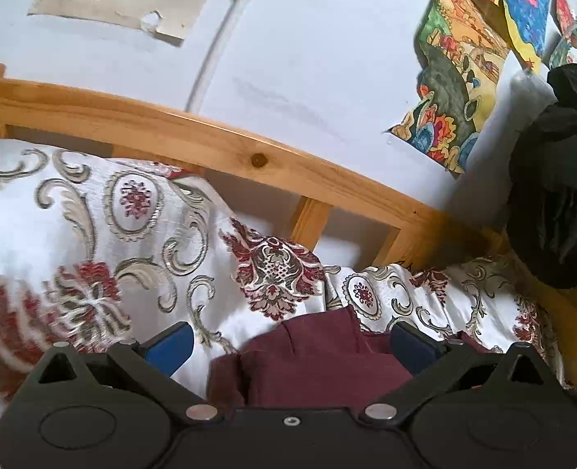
> I want the depth gap: how far behind pixel <327, 375> is pixel <315, 301>?
~10.2 centimeters
> what's the real distance the maroon garment located at <317, 361> to the patterned bedspread located at <84, 247>
~23.6 centimeters
> Who's farther from the camera here, pixel <498, 51> or the maroon garment located at <317, 361>?
pixel <498, 51>
